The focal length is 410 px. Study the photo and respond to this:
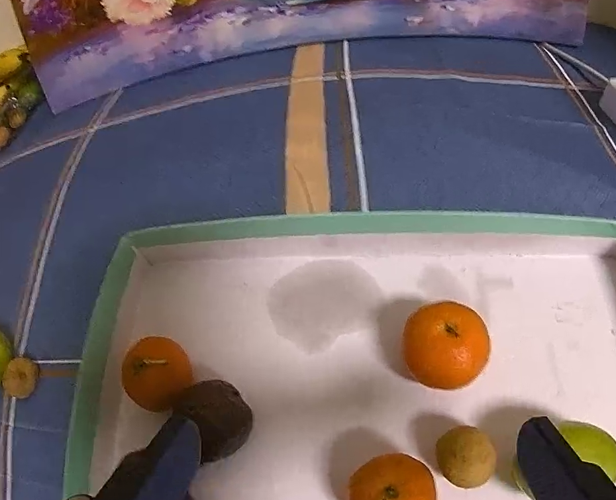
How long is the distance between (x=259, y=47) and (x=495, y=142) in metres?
0.24

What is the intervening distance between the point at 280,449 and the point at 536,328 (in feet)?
0.45

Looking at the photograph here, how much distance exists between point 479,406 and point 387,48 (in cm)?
31.1

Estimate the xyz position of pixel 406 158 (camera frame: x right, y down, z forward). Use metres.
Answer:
(0.060, -0.059, 0.247)

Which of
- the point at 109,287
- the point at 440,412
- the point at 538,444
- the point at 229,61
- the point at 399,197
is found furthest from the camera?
the point at 229,61

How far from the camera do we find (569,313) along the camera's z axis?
0.581ft

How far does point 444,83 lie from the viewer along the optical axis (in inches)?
11.53

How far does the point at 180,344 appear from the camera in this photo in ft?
0.67

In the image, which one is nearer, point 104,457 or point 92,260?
point 104,457

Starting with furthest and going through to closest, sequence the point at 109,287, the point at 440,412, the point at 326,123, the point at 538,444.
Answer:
the point at 326,123
the point at 109,287
the point at 440,412
the point at 538,444

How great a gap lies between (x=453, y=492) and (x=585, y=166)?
22.8 cm

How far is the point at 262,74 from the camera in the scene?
1.096 feet

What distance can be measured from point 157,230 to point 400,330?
139mm

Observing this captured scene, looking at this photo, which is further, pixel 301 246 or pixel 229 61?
pixel 229 61

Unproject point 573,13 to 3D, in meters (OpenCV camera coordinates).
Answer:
(0.253, -0.255, 0.296)

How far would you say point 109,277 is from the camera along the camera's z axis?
0.20 metres

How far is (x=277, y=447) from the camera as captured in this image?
0.548 ft

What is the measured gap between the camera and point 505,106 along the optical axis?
270 mm

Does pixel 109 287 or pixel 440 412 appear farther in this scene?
pixel 109 287

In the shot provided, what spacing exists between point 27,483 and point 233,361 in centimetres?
16.0

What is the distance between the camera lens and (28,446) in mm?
186

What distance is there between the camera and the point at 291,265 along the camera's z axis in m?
0.22

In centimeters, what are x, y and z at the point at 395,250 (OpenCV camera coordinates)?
(4.6, 0.0, 21.0)
